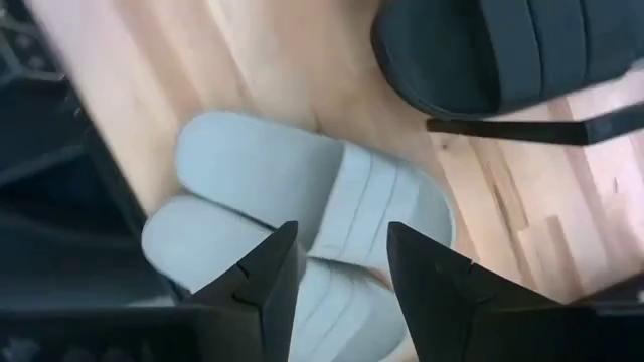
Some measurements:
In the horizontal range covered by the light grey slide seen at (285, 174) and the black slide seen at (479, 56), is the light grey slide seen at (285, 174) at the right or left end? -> left
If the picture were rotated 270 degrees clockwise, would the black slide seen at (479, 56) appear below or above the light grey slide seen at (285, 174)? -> above
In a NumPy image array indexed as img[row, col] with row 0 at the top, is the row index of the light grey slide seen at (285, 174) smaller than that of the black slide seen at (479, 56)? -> no
